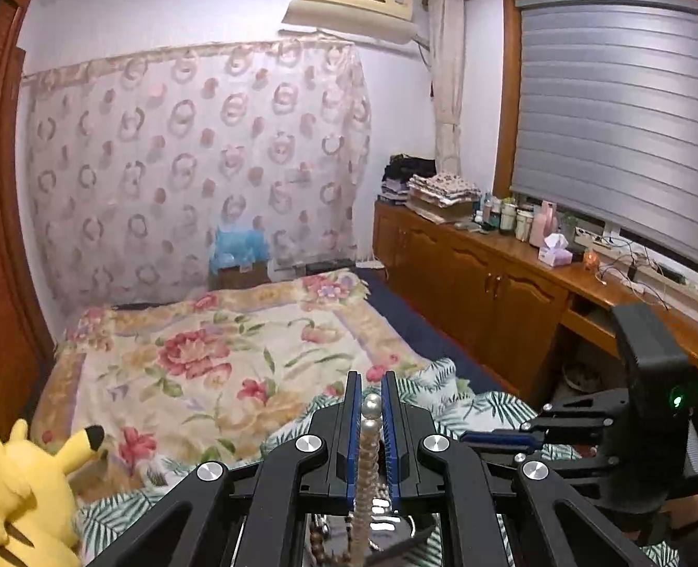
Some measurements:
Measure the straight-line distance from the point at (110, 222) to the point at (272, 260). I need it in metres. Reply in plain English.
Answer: Somewhere around 1.14 meters.
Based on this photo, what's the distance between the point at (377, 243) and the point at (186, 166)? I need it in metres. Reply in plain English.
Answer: About 1.46 meters, straight-line.
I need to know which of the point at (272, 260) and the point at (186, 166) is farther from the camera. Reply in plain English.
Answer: It's the point at (272, 260).
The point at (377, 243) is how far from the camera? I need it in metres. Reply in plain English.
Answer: Looks like 2.39 meters.
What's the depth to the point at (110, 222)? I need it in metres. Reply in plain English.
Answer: Somewhere near 1.53 meters.
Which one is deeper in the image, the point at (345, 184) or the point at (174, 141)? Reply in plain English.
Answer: The point at (345, 184) sits farther back.
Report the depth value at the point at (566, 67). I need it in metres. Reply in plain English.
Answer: The depth is 1.17 meters.
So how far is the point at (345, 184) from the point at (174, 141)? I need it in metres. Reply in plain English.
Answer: My estimate is 1.17 meters.
